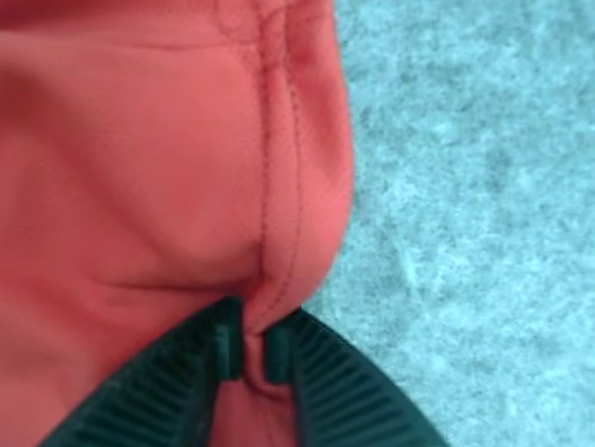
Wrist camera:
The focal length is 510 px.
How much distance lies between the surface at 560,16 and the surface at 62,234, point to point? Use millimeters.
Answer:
They're about 137 millimeters apart.
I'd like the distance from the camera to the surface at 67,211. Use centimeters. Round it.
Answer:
Somewhere near 12 centimeters.
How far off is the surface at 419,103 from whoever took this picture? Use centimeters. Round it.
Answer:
Its depth is about 14 centimeters.
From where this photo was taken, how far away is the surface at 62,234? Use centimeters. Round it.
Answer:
That's 12 centimeters.
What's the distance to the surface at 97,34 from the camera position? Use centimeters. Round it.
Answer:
Roughly 12 centimeters.
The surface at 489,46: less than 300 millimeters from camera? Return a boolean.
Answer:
true
